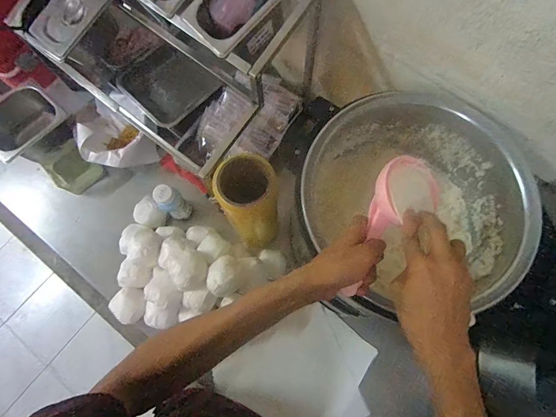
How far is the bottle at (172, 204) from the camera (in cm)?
72.0
